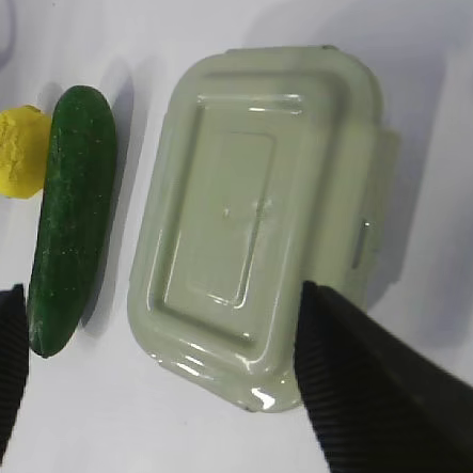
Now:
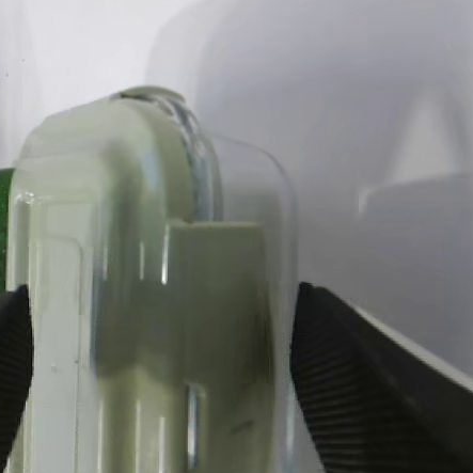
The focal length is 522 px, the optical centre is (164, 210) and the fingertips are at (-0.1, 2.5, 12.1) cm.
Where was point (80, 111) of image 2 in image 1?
[285, 51]
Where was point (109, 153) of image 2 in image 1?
[329, 80]
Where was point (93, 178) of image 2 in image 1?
[314, 95]
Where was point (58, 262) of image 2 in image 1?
[244, 149]
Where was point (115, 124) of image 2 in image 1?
[333, 63]
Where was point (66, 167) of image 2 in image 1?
[275, 86]
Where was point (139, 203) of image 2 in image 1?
[350, 113]
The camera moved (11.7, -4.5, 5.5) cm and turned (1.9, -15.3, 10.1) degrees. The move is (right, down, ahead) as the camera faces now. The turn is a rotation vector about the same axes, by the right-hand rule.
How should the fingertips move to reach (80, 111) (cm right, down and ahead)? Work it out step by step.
Same point in image 1: (285, 51)
Lens distortion: small
Without the rotation = (285, 51) rotated by (-1.9, 15.3, -10.1) degrees = (410, 22)
Shift in x = 410 - 80 = 330 px
Pixels from centre = 410 - 164 = 246 px
Depth = (focal length * move right - pixels from centre * move ahead) / shift = (522 * 11.7 - 246 * 5.5) / 330 = (6107.4 - 1353) / 330 = 4754.4 / 330 = 14.4 cm
Right of the camera = (x - centre x) * depth / focal length = (80 - 164) * 14.4 / 522 = -2.3 cm
Down from the camera = (y - centre y) * depth / focal length = (111 - 210) * 14.4 / 522 = -2.7 cm
From the fingertips = (right, down, depth) - fingertips = (-2.3, -2.7, 14.4) - (-0.1, 2.5, 12.1) = (-2.2, -5.2, 2.3) cm
If I closed now, would that point be between the fingertips? no
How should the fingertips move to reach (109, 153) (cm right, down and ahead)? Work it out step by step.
Same point in image 1: (329, 80)
Lens distortion: small
Without the rotation = (329, 80) rotated by (-1.9, 15.3, -10.1) degrees = (469, 40)
Shift in x = 469 - 109 = 360 px
Pixels from centre = 469 - 164 = 305 px
Depth = (focal length * move right - pixels from centre * move ahead) / shift = (522 * 11.7 - 305 * 5.5) / 360 = (6107.4 - 1677.5) / 360 = 4429.9 / 360 = 12.3 cm
Right of the camera = (x - centre x) * depth / focal length = (109 - 164) * 12.3 / 522 = -1.3 cm
Down from the camera = (y - centre y) * depth / focal length = (153 - 210) * 12.3 / 522 = -1.3 cm
From the fingertips = (right, down, depth) - fingertips = (-1.3, -1.3, 12.3) - (-0.1, 2.5, 12.1) = (-1.2, -3.8, 0.2) cm
If I closed now, would that point be between the fingertips? no
